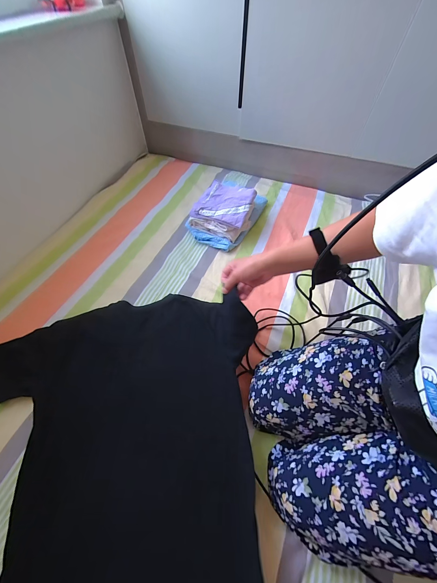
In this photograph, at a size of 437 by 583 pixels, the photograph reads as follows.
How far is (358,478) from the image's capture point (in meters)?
0.362

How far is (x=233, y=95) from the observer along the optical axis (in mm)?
859

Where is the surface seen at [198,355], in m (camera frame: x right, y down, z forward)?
(-0.052, 0.169, 0.616)

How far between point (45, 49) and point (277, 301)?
3.474 feet

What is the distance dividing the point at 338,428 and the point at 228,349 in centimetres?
25.2

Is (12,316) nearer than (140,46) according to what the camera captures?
Yes

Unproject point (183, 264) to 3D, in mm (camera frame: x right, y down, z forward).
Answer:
(-118, -92, 787)

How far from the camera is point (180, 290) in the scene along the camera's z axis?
2.305 ft

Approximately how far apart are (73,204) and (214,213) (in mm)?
842

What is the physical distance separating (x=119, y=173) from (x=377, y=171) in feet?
3.756

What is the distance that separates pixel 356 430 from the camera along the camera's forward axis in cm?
43.9

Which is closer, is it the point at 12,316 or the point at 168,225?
the point at 12,316

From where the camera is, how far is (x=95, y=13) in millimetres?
718

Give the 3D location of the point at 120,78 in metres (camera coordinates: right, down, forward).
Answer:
(-0.373, -0.810, 0.898)

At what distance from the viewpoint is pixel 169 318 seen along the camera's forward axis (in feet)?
2.114

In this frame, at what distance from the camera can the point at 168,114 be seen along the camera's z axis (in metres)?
1.088

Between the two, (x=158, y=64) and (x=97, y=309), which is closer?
(x=97, y=309)

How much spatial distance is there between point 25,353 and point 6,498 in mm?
283

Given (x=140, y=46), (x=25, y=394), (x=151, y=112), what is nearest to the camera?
(x=25, y=394)

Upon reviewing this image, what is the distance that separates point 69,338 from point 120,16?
1065 mm

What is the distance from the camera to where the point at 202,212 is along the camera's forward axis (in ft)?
2.641

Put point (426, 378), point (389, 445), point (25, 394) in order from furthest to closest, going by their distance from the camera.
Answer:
point (25, 394), point (389, 445), point (426, 378)

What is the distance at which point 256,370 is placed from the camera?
20.81 inches
